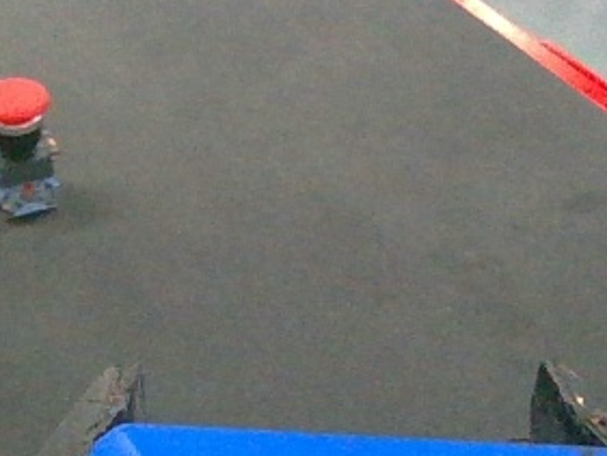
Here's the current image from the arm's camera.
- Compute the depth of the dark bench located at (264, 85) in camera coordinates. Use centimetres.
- 67.5 centimetres
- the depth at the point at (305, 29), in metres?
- 0.756 metres
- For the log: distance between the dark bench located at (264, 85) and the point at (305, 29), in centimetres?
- 10.7 centimetres
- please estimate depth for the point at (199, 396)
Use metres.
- 0.434 metres
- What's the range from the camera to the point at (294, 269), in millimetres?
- 513 millimetres
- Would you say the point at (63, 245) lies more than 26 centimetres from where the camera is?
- Yep
